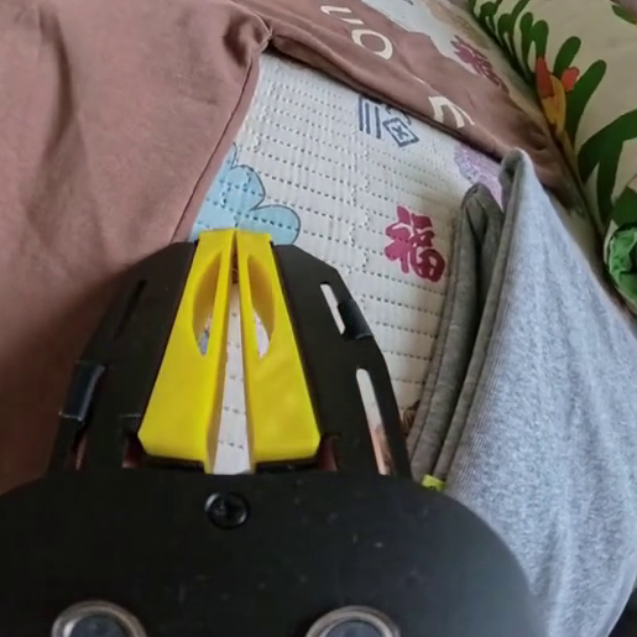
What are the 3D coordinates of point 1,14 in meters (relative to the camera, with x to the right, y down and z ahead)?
(-0.256, -0.249, 0.130)

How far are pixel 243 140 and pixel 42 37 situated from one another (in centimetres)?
18.7

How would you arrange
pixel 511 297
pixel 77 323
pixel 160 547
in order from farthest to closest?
pixel 511 297
pixel 77 323
pixel 160 547

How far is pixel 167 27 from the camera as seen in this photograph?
205 millimetres

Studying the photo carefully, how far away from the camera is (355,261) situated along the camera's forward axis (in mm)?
248

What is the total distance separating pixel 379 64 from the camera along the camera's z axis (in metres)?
0.313

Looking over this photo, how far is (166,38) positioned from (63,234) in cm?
19.4

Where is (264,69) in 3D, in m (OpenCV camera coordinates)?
(-0.041, -0.228, 0.267)

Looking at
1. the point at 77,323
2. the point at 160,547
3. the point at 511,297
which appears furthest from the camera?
the point at 511,297

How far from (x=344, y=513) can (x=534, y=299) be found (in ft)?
0.831

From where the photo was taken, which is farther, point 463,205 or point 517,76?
point 517,76

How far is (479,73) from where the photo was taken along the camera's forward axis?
1.775 feet

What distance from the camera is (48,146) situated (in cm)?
14.8

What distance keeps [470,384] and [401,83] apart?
1.003 feet

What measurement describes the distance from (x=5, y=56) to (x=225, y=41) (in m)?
0.188

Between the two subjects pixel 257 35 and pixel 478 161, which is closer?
pixel 257 35

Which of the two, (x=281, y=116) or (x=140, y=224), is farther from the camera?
(x=281, y=116)

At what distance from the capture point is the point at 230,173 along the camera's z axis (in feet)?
0.725

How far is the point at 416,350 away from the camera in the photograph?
0.251m

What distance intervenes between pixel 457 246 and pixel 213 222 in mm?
205

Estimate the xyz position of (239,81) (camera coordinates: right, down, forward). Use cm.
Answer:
(-5.6, -18.9, 23.1)

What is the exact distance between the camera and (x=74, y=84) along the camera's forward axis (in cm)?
15.7

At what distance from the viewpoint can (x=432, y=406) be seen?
0.227 metres
